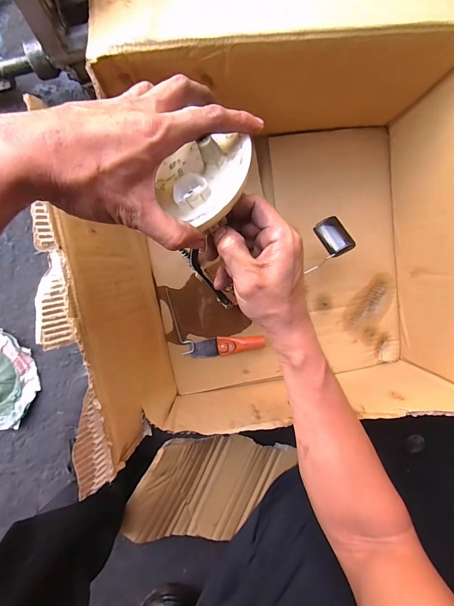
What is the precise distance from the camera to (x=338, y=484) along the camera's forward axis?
31.0 cm

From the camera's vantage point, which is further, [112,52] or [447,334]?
[447,334]

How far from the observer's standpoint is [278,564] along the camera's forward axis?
397 mm

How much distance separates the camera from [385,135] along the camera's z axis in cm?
49.9

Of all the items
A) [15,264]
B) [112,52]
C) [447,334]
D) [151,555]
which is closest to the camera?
[112,52]

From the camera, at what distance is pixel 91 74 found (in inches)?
11.32

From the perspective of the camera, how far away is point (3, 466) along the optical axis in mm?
541

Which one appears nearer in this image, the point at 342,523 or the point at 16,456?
the point at 342,523

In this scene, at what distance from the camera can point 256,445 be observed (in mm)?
544

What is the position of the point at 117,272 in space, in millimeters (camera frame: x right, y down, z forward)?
(-144, -40, 401)

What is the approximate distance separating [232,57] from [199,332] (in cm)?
62.7

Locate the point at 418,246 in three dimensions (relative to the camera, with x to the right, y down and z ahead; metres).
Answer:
(0.295, -0.087, 0.471)

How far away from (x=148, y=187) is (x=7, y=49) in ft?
1.598

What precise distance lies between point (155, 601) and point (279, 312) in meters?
0.643

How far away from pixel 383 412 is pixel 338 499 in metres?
0.141

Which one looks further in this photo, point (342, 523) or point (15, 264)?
point (15, 264)

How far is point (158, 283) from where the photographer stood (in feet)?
1.661

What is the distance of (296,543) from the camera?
410mm

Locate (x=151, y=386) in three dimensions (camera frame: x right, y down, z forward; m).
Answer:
(-0.111, 0.122, 0.448)

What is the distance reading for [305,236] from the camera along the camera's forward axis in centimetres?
51.3

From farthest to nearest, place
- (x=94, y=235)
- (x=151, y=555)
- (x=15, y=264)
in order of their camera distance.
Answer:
1. (x=151, y=555)
2. (x=15, y=264)
3. (x=94, y=235)

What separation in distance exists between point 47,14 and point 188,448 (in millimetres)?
538

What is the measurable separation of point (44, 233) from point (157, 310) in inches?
8.74
